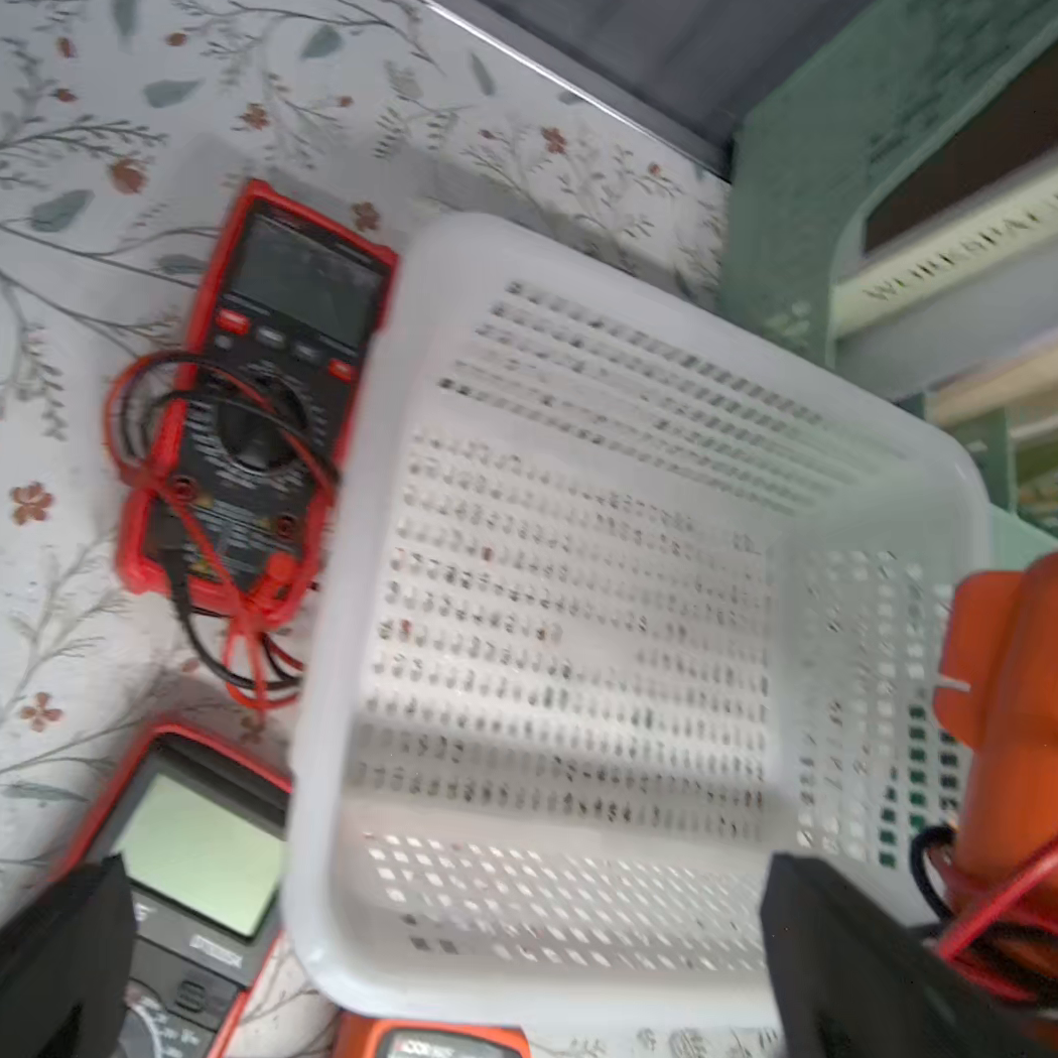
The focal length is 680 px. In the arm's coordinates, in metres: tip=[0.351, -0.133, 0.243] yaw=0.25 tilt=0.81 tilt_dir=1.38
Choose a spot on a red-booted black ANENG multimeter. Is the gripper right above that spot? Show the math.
Red-booted black ANENG multimeter: pixel (187, 810)
Spot straight below the gripper: (235, 764)
Gap right in the image ≈ -0.016 m
Gap up in the image ≈ -0.015 m
Image right, in the arm's axes = (cos(yaw), sin(yaw)) = (cos(0.25), sin(0.25)) = (0.969, 0.247)
Image up, in the arm's axes = (-sin(yaw), cos(yaw)) = (-0.247, 0.969)
Move = gap right · image right + gap up · image up = -0.016 · (0.969, 0.247) + (-0.015) · (-0.247, 0.969) = (-0.012, -0.018) m
New position = tip + move = (0.351, -0.133) + (-0.012, -0.018) = (0.339, -0.151) m
Length of the move = √((-0.012)² + (-0.018)²) = 0.022 m
Lined up (within 0.02 m)? 0.022 ≥ 0.02, so no
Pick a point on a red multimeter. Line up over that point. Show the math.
Red multimeter: pixel (288, 311)
Spot straight below the gripper: (235, 764)
Gap right in the image ≈ 0.007 m
Gap up in the image ≈ 0.173 m
Image right, in the arm's axes = (cos(yaw), sin(yaw)) = (cos(0.25), sin(0.25)) = (0.969, 0.247)
Image up, in the arm's axes = (-sin(yaw), cos(yaw)) = (-0.247, 0.969)
Move = gap right · image right + gap up · image up = 0.007 · (0.969, 0.247) + 0.173 · (-0.247, 0.969) = (-0.036, 0.169) m
New position = tip + move = (0.351, -0.133) + (-0.036, 0.169) = (0.315, 0.036) m
Length of the move = √((-0.036)² + 0.169²) = 0.173 m
Lined up already (within 0.02 m)? 0.173 ≥ 0.02, so no
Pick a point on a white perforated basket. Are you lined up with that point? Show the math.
White perforated basket: pixel (657, 542)
Spot straight below the gripper: (235, 764)
Gap right in the image ≈ 0.238 m
Gap up in the image ≈ 0.105 m
Image right, in the arm's axes = (cos(yaw), sin(yaw)) = (cos(0.25), sin(0.25)) = (0.969, 0.247)
Image up, in the arm's axes = (-sin(yaw), cos(yaw)) = (-0.247, 0.969)
Move = gap right · image right + gap up · image up = 0.238 · (0.969, 0.247) + 0.105 · (-0.247, 0.969) = (0.205, 0.161) m
New position = tip + move = (0.351, -0.133) + (0.205, 0.161) = (0.556, 0.028) m
Length of the move = √(0.205² + 0.161²) = 0.261 m
Lined up (within 0.02 m)? 0.261 ≥ 0.02, so no
